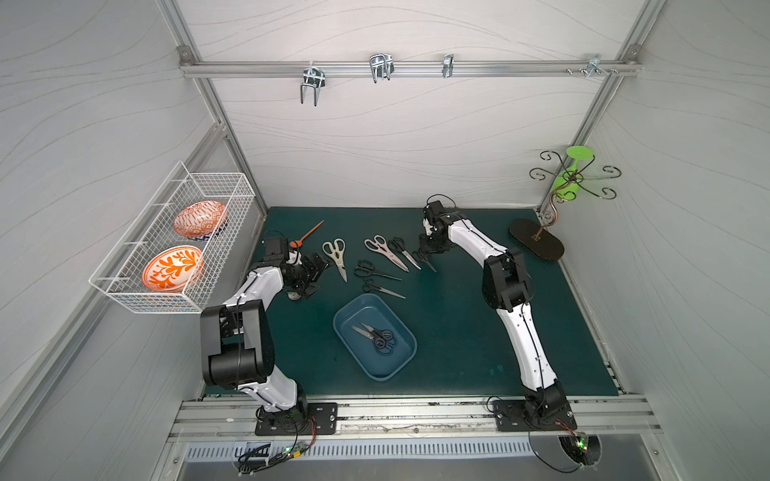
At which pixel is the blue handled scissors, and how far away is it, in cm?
(389, 347), 86.1 cm
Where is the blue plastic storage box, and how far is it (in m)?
(369, 309), 0.942 m
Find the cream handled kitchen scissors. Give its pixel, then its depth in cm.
(336, 249), 109.4 cm
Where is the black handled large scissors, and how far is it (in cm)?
(379, 337), 87.3 cm
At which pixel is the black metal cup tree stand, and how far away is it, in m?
(528, 233), 1.125 m
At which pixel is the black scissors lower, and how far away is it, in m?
(369, 285), 1.004 m
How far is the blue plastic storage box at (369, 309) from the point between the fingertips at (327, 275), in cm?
17.3
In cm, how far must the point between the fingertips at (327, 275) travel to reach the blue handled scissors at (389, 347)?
29.0
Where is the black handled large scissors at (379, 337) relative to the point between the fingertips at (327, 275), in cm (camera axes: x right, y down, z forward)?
16.6, 17.8, -5.5
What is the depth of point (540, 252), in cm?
107.6
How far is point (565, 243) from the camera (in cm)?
109.7
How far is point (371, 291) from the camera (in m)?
0.995
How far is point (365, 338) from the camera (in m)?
0.885
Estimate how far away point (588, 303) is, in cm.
100.8
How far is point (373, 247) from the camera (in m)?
1.111
